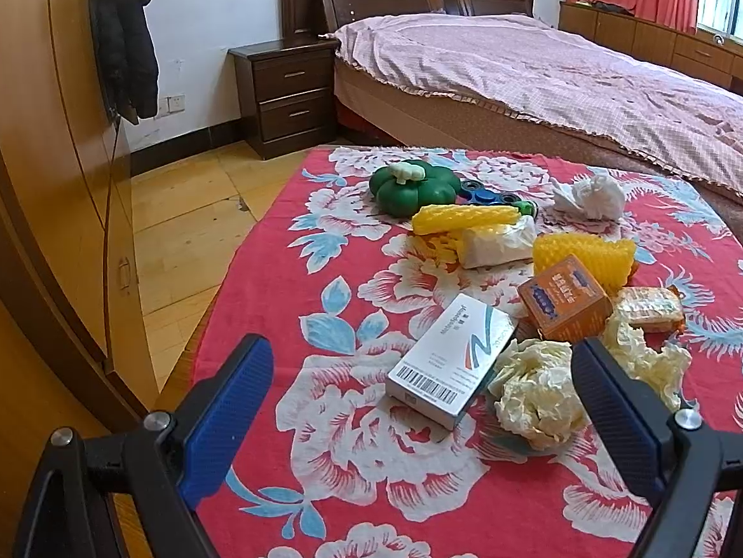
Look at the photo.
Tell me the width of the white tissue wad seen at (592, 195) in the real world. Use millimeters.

46 mm or so.

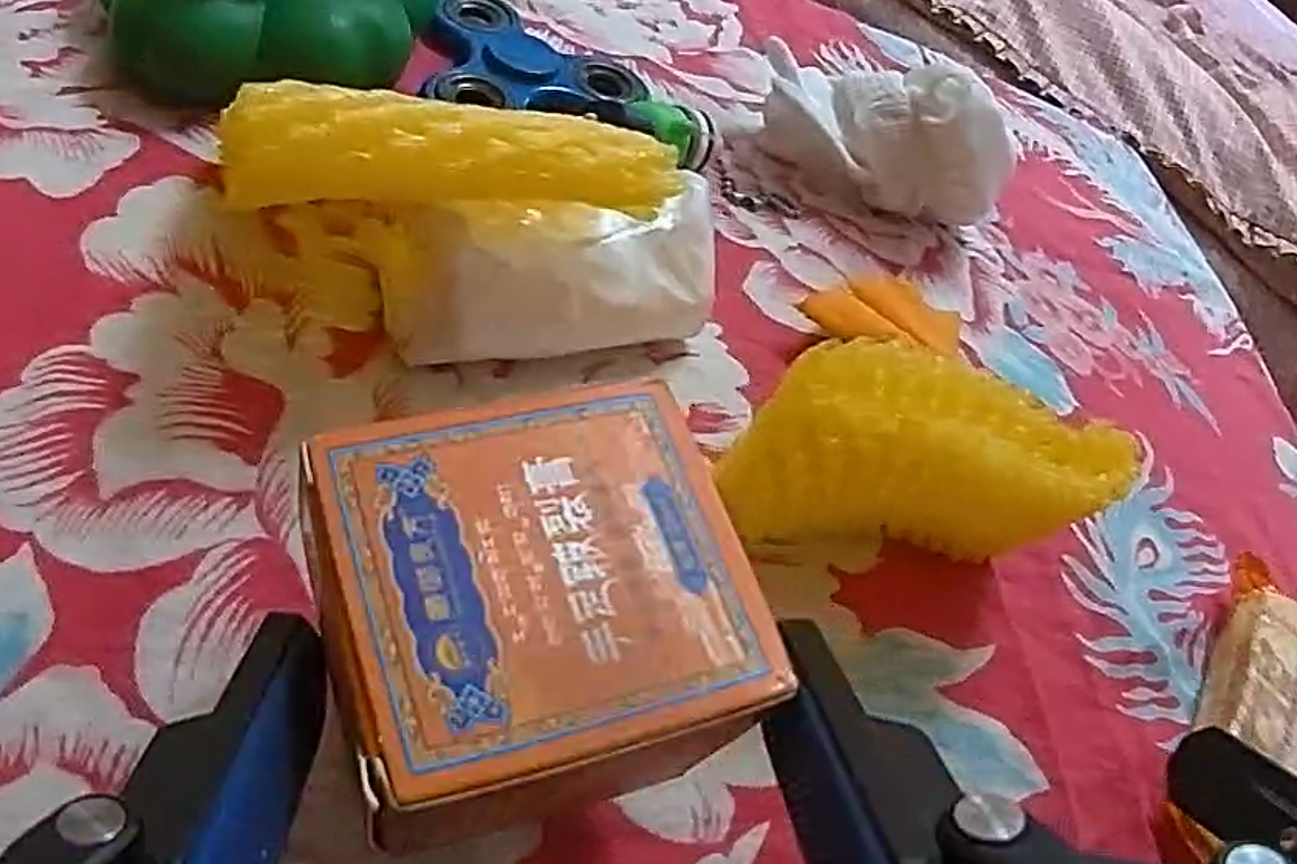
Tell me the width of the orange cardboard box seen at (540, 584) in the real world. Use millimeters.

50 mm or so.

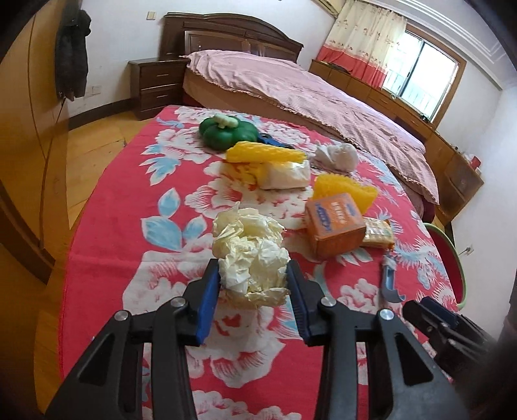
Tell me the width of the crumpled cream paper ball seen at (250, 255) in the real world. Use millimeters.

42 mm or so.

